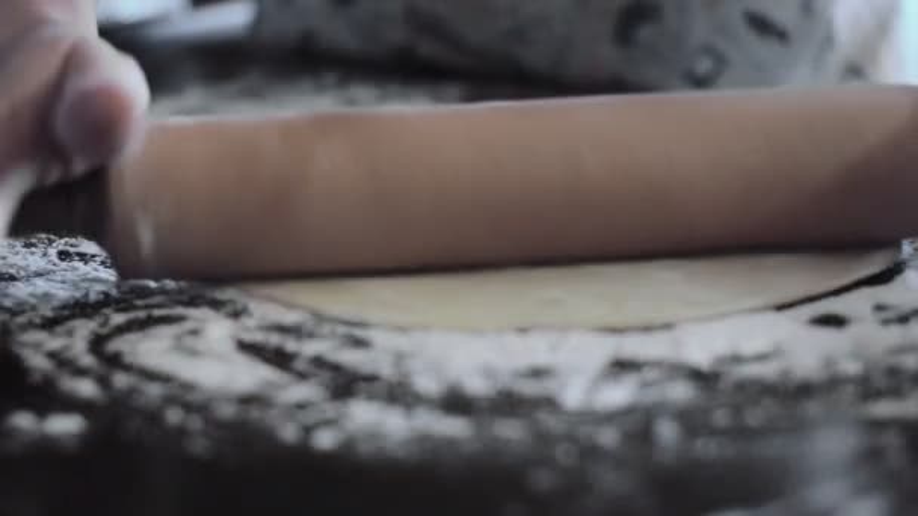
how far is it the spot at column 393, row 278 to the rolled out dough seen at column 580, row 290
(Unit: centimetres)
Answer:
around 6 cm
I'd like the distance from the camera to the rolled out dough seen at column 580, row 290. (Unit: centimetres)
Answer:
around 53 cm
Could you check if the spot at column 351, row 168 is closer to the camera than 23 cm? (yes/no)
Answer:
no
